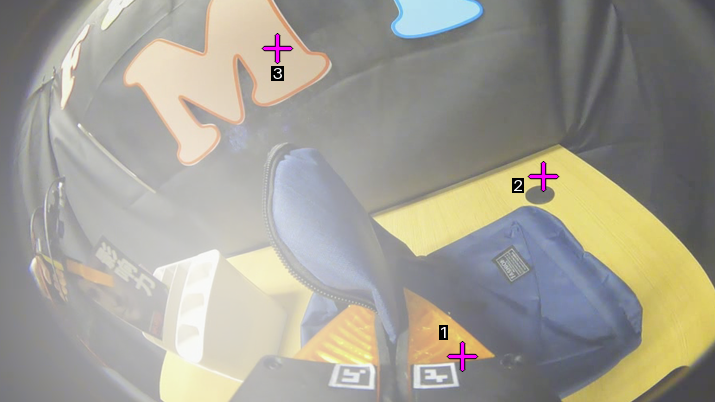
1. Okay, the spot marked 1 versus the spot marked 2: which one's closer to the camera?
the spot marked 1
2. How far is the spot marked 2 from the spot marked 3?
510 mm
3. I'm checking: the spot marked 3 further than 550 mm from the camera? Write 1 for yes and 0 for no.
0
